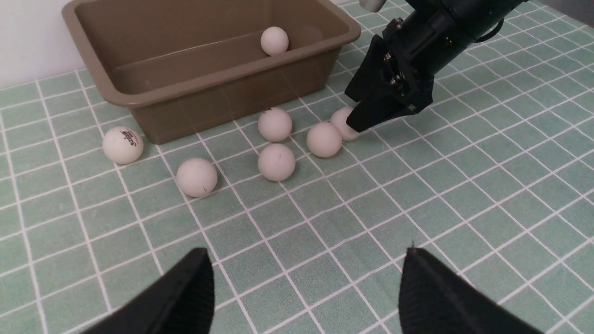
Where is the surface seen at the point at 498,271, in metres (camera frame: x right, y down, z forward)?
(0.190, 0.095, 0.402)

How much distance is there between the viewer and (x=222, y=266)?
1.252 ft

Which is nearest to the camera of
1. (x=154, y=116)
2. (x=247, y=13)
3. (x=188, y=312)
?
(x=188, y=312)

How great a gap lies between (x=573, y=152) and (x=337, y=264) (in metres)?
0.357

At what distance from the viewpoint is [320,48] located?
1.554 feet

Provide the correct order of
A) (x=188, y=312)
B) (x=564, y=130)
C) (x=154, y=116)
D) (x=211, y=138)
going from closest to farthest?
(x=188, y=312) → (x=154, y=116) → (x=211, y=138) → (x=564, y=130)

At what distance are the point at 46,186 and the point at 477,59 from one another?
24.45 inches

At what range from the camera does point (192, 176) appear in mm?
411

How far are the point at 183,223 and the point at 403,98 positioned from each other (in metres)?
0.242

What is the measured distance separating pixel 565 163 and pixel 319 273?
0.350 metres

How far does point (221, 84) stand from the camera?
44.2 cm

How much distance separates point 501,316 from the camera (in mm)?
80

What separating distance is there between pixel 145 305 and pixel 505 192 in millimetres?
468

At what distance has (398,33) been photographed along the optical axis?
402mm

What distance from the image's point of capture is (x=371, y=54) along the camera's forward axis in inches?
17.54

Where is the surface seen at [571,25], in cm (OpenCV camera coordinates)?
(50.3, -27.2, 77.7)

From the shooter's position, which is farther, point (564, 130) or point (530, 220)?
point (564, 130)

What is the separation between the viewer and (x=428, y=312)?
9.7 centimetres

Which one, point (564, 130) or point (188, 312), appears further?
point (564, 130)

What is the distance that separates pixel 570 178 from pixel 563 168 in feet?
0.057

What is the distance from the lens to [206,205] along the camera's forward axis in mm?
427

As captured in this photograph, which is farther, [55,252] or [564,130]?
[564,130]

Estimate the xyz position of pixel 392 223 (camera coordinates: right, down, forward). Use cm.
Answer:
(9.6, 5.3, 43.0)
